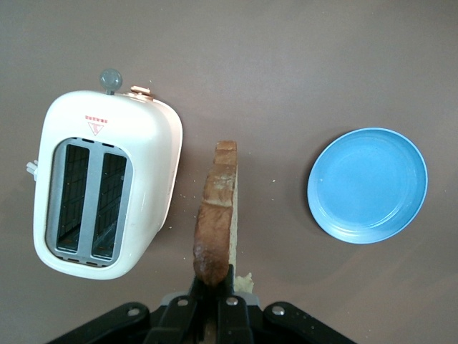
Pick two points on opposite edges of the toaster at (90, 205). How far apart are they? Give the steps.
True size ≈ 26.0 cm
Opposite edges: (65, 273), (136, 86)
Size in pixels = sqrt((136 - 65)^2 + (273 - 86)^2) = 200 px
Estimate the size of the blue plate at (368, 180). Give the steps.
True size ≈ 19.8 cm
Opposite edges: (308, 185), (426, 185)
Size in pixels = 426 - 308 = 118 px
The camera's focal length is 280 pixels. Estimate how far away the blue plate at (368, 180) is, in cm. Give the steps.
Distance = focal length * true size / size in pixels = 280 * 19.8 / 118 = 47.0 cm
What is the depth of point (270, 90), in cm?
44.5
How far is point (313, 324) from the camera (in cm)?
10.1
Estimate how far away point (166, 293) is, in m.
0.53
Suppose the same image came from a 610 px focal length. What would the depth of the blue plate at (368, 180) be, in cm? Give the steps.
Distance = focal length * true size / size in pixels = 610 * 19.8 / 118 = 102.4 cm
